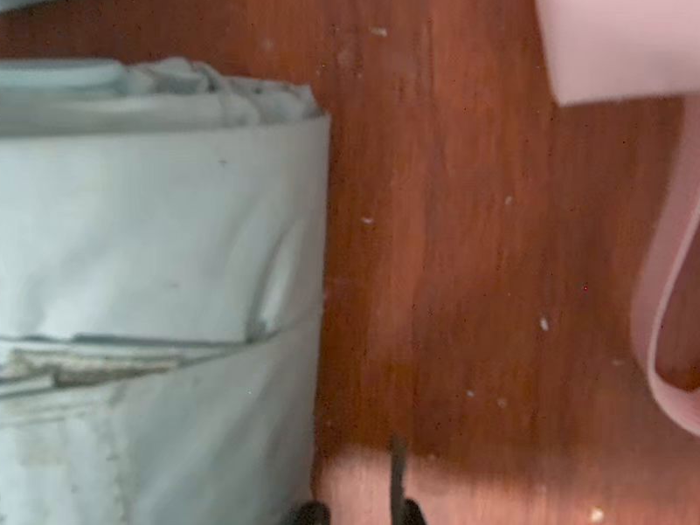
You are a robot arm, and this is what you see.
The camera sees the point at (x=190, y=367) at a depth of 78 mm.
The depth of the point at (x=366, y=189) is 97 mm.
Of the point at (x=473, y=23) and the point at (x=339, y=445), the camera is farther from the point at (x=339, y=445).
The estimated distance from the point at (x=366, y=189) to the point at (x=502, y=98) is 26 mm.
The distance between the lens and the point at (x=506, y=120) is 90 mm.
A string stretched from the point at (x=339, y=445) to the point at (x=506, y=120) would measure 63 mm.
The point at (x=502, y=98) appears at a camera distance of 89 mm.
From the lens, the point at (x=344, y=323) is about 105 mm away.
